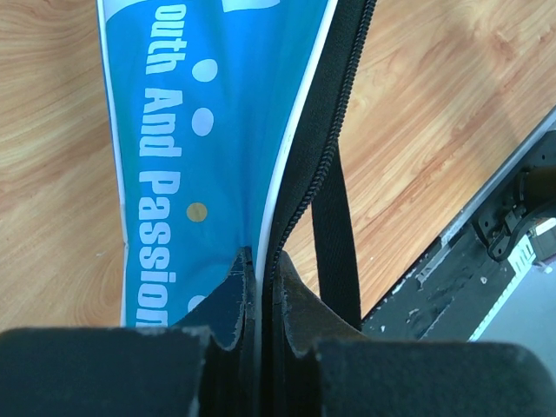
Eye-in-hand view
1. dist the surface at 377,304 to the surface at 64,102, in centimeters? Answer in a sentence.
The vector from the surface at 377,304 to the surface at 64,102 has a length of 32.1cm.
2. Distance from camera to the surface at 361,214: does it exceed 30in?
no
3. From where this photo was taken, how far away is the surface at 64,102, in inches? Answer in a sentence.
The camera is separated from the surface at 64,102 by 9.9in.
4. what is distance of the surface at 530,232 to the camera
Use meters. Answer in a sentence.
From the viewpoint of this photo, the surface at 530,232 is 0.487m away.
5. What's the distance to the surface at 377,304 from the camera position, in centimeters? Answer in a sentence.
The distance between the lens and the surface at 377,304 is 37.5cm.
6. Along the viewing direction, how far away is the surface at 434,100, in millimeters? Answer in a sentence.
Looking through the camera, the surface at 434,100 is about 412mm away.
